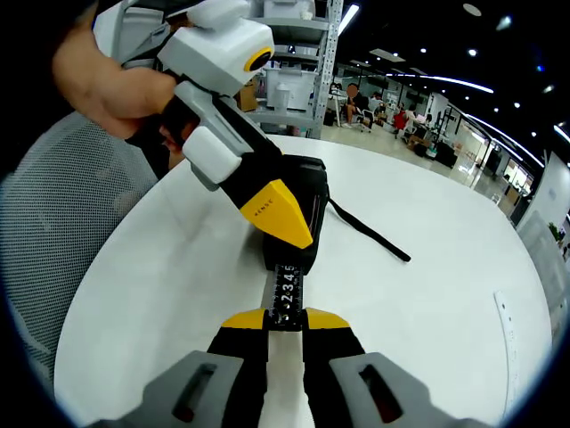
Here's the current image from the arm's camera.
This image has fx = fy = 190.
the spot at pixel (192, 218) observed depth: 20.9 cm
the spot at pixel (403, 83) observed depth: 396.2 cm
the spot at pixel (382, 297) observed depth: 15.7 cm
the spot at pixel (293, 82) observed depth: 87.4 cm
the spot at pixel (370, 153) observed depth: 45.9 cm
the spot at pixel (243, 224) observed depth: 21.2 cm
